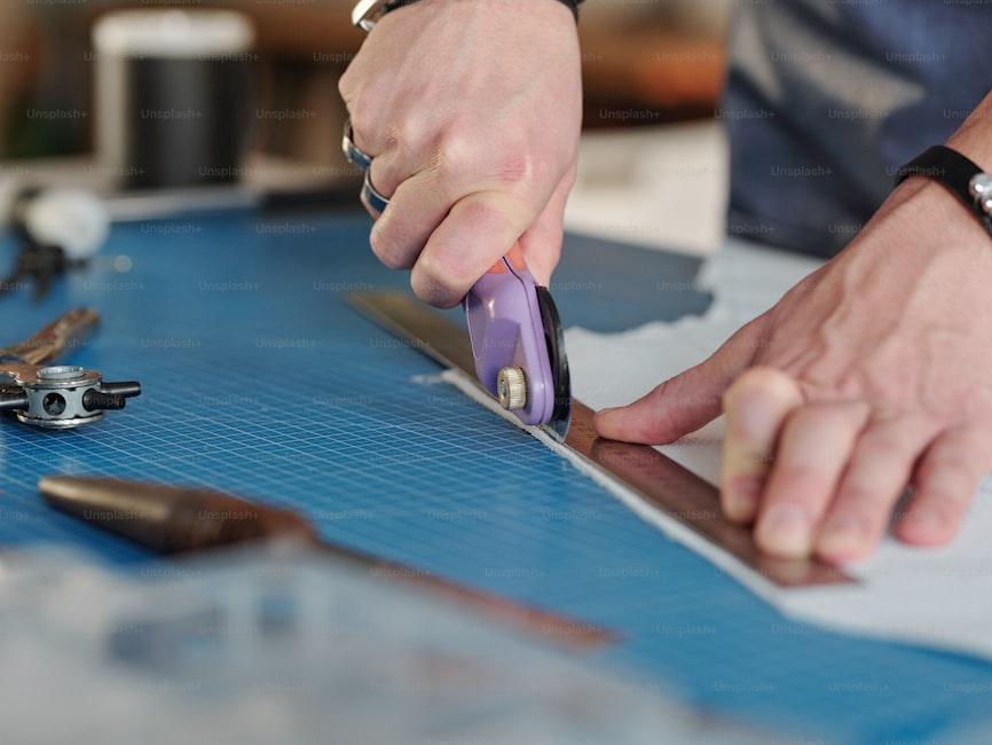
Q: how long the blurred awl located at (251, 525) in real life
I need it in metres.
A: It's about 0.161 m long.
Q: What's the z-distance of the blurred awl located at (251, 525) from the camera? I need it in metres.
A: About 0.533 m from the camera.
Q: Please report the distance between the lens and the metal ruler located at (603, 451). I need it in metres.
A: The depth is 0.657 m.
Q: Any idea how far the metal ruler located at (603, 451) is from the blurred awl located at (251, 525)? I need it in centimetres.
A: Close to 15.7 cm.
